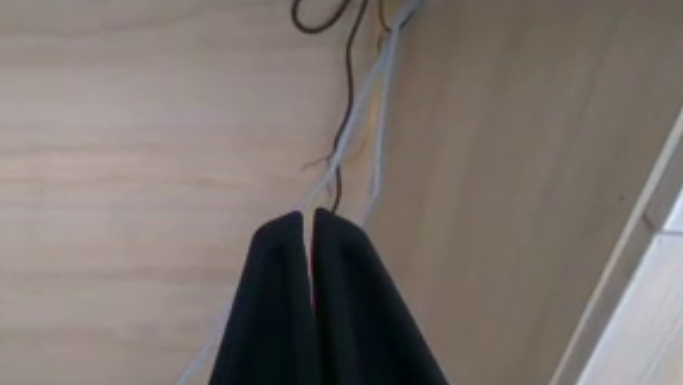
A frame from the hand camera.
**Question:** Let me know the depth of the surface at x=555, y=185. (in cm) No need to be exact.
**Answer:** 52 centimeters

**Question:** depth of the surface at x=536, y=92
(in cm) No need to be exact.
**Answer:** 55 centimeters

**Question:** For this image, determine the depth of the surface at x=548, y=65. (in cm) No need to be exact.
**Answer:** 53 centimeters

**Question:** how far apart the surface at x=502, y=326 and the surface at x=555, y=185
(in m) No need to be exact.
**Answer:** 0.13 meters

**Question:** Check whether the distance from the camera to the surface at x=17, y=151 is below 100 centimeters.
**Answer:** yep

